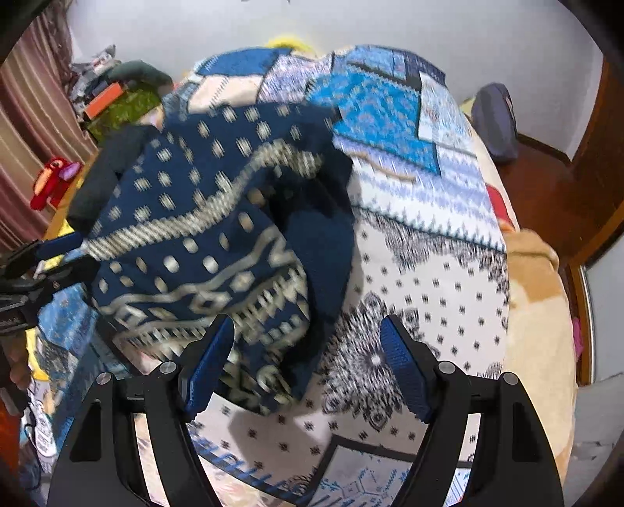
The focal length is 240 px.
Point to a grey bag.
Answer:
[496, 121]

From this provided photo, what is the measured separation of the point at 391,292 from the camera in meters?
0.179

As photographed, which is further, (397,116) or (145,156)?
(397,116)

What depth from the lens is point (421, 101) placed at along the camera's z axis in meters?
0.369

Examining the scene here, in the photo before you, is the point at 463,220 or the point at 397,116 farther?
the point at 397,116

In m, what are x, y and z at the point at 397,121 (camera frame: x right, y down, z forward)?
(0.153, -0.235, 0.364)

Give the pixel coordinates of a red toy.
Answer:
[51,184]

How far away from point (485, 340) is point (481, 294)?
0.136ft

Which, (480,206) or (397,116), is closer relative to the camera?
(480,206)

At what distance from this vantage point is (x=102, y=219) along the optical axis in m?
0.135

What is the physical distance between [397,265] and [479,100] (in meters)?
1.389

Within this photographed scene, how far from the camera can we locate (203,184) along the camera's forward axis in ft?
0.489

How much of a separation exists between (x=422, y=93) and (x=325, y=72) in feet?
0.734

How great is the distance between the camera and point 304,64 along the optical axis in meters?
0.483

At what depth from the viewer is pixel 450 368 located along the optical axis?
0.215 feet

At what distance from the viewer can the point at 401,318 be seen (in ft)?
0.547

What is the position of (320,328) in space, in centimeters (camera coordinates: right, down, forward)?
(0.6, 5.0, 15.8)

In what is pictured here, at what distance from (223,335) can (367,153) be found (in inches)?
10.60

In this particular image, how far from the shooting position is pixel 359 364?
0.492 ft
